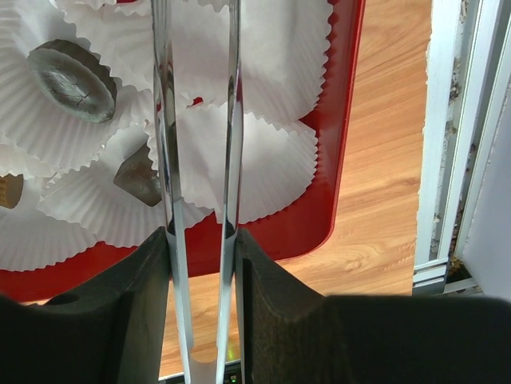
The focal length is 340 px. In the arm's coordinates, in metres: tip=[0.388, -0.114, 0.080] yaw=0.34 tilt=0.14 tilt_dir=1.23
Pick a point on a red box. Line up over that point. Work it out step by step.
Red box: pixel (289, 234)
Spot straight below the gripper: (199, 179)
Gap right in the image ≈ 0.043 m
Gap up in the image ≈ -0.019 m
Image right, in the arm's axes = (cos(yaw), sin(yaw)) = (cos(0.34), sin(0.34)) = (0.943, 0.333)
Image up, in the arm's axes = (-sin(yaw), cos(yaw)) = (-0.333, 0.943)
Move = gap right * image right + gap up * image up = 0.043 * (0.943, 0.333) + (-0.019) * (-0.333, 0.943) = (0.047, -0.004) m
Goal = tip + move = (0.388, -0.114) + (0.047, -0.004) = (0.435, -0.118) m
Length of the move = sqrt(0.047^2 + (-0.004)^2) = 0.047 m
Lined up already (within 0.02 m)? 0.047 >= 0.02, so no
